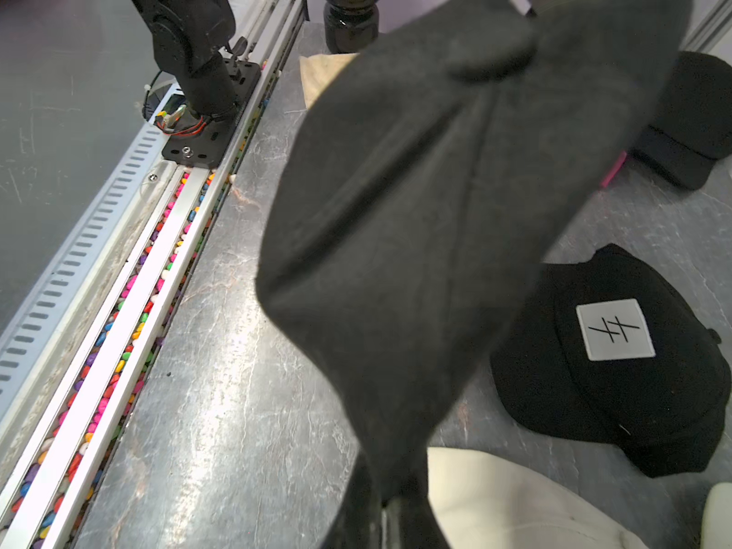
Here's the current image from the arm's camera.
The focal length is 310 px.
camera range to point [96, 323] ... 32.3 cm.
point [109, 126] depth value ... 43.0 cm.
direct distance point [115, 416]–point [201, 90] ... 34.7 cm.
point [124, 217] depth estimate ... 37.2 cm.
